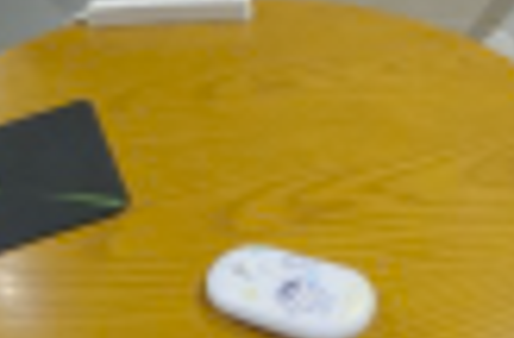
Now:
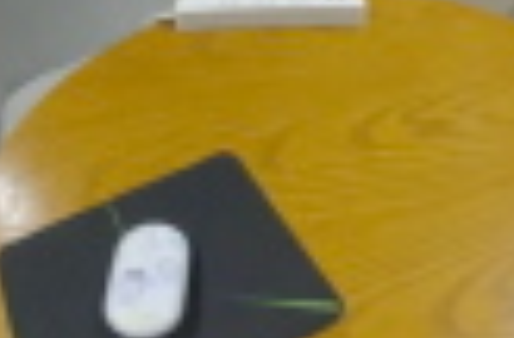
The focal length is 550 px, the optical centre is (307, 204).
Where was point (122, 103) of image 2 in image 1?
[21, 74]
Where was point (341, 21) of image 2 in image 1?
[228, 16]
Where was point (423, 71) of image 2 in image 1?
[290, 50]
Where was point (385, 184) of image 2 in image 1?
[213, 123]
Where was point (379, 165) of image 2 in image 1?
[213, 110]
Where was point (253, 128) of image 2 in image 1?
[116, 87]
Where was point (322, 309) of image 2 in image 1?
[110, 206]
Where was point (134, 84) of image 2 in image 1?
[37, 62]
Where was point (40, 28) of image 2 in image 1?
hidden
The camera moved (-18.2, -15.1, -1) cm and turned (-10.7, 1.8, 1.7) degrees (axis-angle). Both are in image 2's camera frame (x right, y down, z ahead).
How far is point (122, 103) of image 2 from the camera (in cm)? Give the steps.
Same point in image 1: (21, 74)
Lens distortion: too large to triangulate
Estimated depth: about 56.4 cm
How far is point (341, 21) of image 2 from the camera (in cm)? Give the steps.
Same point in image 1: (228, 16)
Lens distortion: too large to triangulate
Estimated depth: about 66.1 cm
